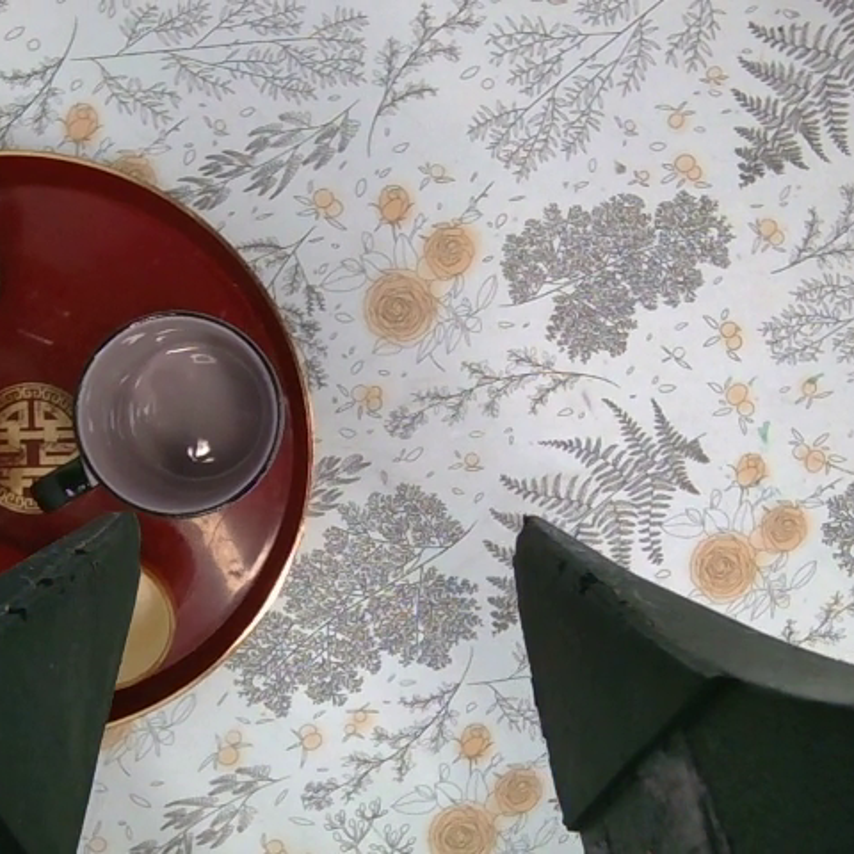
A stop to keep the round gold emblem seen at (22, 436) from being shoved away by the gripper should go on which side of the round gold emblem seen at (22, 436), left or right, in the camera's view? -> left
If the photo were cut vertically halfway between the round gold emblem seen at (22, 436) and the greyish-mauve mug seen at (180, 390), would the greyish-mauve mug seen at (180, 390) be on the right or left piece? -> right
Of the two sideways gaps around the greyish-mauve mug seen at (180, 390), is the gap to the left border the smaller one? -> yes
